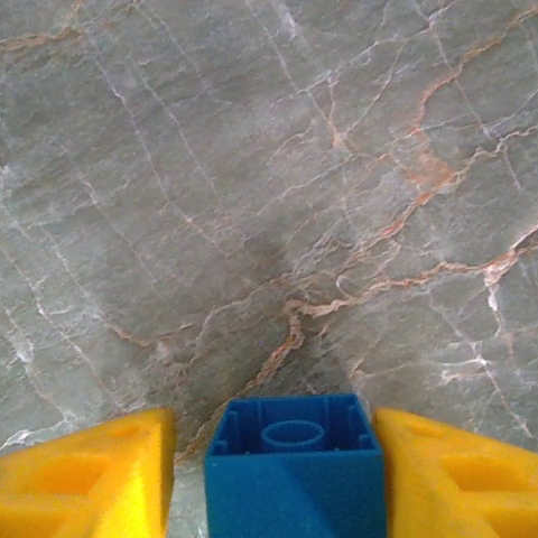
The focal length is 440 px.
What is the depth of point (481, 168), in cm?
10.3
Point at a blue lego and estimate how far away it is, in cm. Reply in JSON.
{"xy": [293, 465], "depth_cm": 7.5}
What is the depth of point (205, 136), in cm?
10.6
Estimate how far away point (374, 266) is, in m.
0.10
